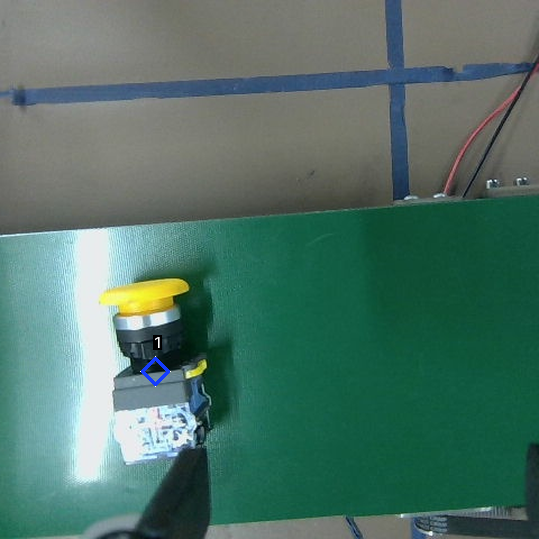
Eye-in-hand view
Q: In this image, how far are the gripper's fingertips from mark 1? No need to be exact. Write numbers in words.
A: One hundred twenty-one millimetres.
